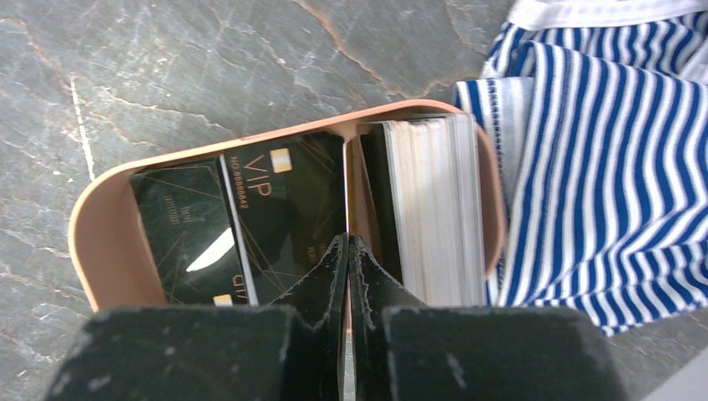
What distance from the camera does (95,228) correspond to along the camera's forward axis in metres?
0.159

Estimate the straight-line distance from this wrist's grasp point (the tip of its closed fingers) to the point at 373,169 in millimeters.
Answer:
33

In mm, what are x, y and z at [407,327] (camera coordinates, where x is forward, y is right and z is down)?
(32, 5, 11)

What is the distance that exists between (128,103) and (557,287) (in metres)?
0.244

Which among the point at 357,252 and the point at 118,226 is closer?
the point at 357,252

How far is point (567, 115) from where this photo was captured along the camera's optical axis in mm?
171

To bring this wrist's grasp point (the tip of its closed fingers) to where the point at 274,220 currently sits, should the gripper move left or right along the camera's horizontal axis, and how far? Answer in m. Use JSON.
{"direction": "left", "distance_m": 0.037}

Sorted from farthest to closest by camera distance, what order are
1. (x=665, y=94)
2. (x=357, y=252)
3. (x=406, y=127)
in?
1. (x=665, y=94)
2. (x=406, y=127)
3. (x=357, y=252)

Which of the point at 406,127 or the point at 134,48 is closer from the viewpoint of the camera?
the point at 406,127

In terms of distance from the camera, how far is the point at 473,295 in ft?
0.525

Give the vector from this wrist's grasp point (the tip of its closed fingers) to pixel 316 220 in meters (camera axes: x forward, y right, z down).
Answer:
(0.035, -0.016, -0.007)

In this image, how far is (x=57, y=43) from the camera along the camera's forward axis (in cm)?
17.2

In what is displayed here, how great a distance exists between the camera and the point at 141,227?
0.182 m

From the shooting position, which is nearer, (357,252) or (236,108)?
(357,252)

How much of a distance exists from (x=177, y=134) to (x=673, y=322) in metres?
0.342

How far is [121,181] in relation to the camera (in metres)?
0.164

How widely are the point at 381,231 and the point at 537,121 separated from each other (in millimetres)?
91

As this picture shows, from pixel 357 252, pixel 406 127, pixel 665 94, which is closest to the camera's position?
pixel 357 252

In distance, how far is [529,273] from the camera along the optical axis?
0.601ft

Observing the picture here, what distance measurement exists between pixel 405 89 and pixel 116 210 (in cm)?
15.7

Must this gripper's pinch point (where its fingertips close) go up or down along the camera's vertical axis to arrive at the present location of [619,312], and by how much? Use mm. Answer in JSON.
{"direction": "down", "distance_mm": 47}

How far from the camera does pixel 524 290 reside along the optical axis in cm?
18.6

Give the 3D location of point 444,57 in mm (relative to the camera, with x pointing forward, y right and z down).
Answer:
(194, 50, -78)

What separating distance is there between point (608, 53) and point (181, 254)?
25.4cm

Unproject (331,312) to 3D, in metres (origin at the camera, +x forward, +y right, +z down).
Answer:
(0.073, -0.004, 0.022)

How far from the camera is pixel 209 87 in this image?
184mm

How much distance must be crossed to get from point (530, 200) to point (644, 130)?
65 mm
